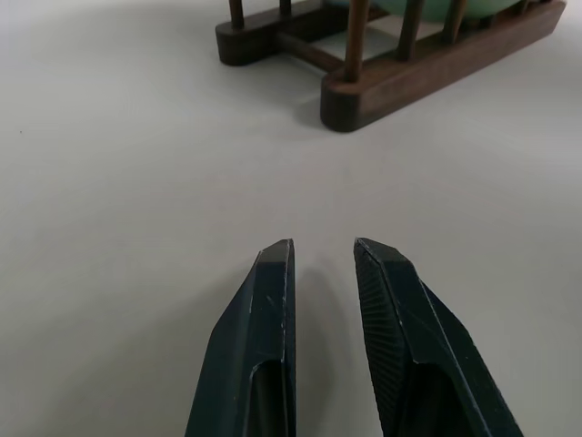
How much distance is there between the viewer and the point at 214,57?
0.231 meters

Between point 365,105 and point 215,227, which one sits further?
point 365,105

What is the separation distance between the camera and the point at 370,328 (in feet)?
0.261

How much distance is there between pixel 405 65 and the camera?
17.6 centimetres

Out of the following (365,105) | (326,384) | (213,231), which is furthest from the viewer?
(365,105)

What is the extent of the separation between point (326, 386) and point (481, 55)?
0.208m

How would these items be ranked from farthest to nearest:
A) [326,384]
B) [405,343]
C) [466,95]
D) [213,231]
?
1. [466,95]
2. [213,231]
3. [326,384]
4. [405,343]

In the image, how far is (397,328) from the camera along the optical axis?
0.064 m

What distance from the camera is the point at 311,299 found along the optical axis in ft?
0.348

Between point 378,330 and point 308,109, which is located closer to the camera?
point 378,330

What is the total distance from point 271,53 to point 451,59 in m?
0.107

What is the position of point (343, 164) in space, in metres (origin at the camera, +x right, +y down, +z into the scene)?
(0.023, -0.024, 0.157)

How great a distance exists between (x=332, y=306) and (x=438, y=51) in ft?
0.507

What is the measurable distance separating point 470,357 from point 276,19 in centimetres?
22.1

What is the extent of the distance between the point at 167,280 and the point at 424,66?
0.156 m

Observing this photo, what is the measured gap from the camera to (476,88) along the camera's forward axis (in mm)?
207

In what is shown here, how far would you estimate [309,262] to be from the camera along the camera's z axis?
11.6cm

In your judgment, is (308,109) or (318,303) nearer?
(318,303)

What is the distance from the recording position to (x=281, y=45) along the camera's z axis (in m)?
0.219

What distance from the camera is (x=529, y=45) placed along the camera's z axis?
240mm

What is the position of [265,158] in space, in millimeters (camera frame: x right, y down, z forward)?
(-11, -27, 159)

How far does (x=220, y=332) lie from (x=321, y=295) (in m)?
0.047

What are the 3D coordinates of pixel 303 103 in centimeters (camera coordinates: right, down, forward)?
(0.6, -6.2, 19.0)
